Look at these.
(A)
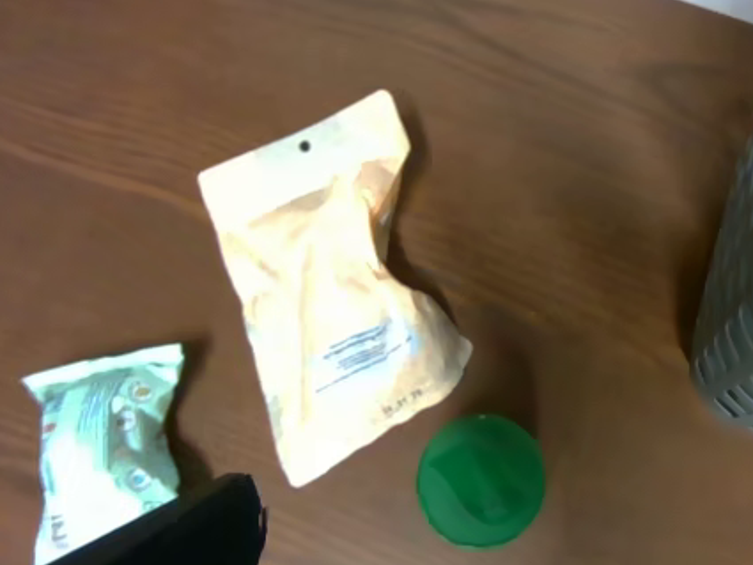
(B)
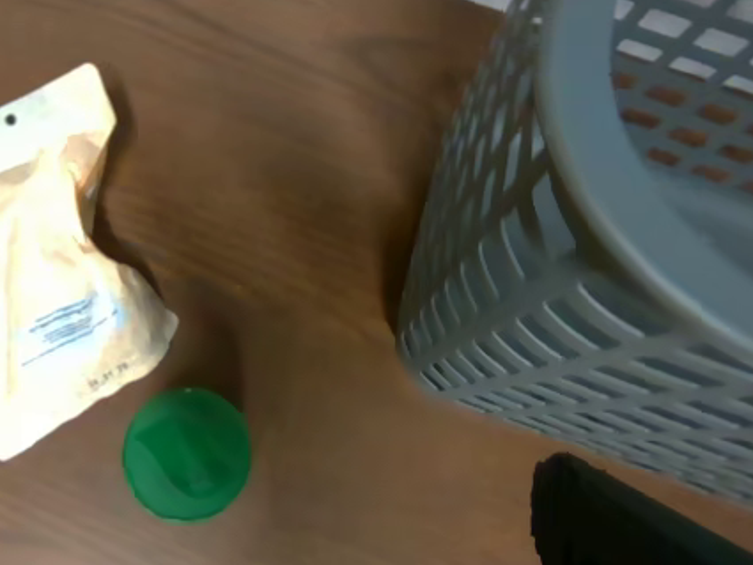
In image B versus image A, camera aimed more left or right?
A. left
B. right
B. right

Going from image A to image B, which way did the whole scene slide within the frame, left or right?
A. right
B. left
B. left

